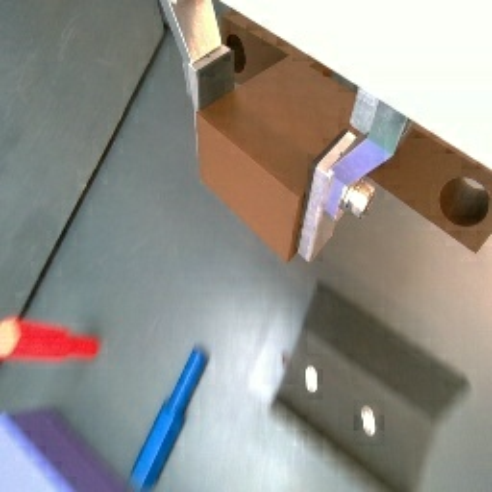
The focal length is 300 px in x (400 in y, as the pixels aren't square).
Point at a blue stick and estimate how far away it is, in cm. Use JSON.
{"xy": [170, 414], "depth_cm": 26.5}
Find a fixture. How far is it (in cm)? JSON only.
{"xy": [377, 394], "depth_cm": 25.1}
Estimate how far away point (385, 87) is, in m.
0.067
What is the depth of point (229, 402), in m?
0.278
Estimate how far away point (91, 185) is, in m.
0.358
